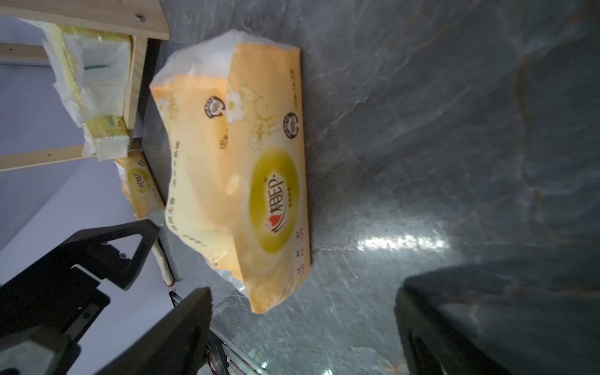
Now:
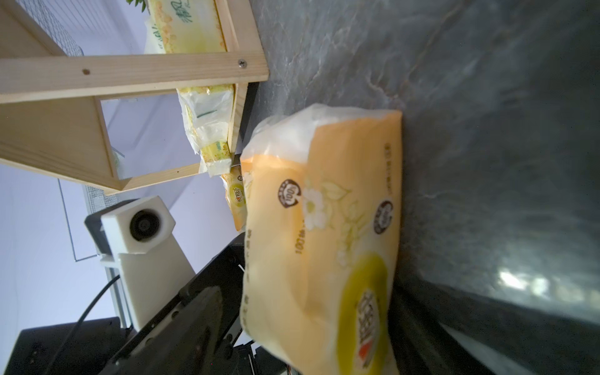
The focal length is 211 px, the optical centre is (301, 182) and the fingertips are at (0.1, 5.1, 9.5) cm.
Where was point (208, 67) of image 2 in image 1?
[100, 11]
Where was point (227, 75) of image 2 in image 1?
[124, 24]
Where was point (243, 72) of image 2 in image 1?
[142, 25]
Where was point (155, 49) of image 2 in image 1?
out of view
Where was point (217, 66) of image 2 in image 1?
[112, 12]
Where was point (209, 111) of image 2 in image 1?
[100, 64]
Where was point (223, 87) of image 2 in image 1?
[118, 37]
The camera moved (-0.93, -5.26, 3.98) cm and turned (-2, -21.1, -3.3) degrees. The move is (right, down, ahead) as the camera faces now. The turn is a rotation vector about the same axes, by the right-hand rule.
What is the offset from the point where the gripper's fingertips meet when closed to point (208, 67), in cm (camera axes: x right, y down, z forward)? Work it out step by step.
In image 1: (100, 11)
Lens distortion: small, but non-square pixels can throw off triangulation
Depth ~ 15.1 cm
Right of the camera ~ -6.7 cm
Down from the camera ~ -7.7 cm
From the fingertips = (right, down, depth) - fingertips = (-6.7, -7.7, 15.1) - (0.1, 5.1, 9.5) = (-6.8, -12.8, 5.6) cm
Between the fingers? no
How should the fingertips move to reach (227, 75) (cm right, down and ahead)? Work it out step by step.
In image 1: (124, 24)
Lens distortion: small, but non-square pixels can throw off triangulation
Depth ~ 15.5 cm
Right of the camera ~ -5.4 cm
Down from the camera ~ -7.4 cm
From the fingertips = (right, down, depth) - fingertips = (-5.4, -7.4, 15.5) - (0.1, 5.1, 9.5) = (-5.5, -12.5, 6.0) cm
Between the fingers? no
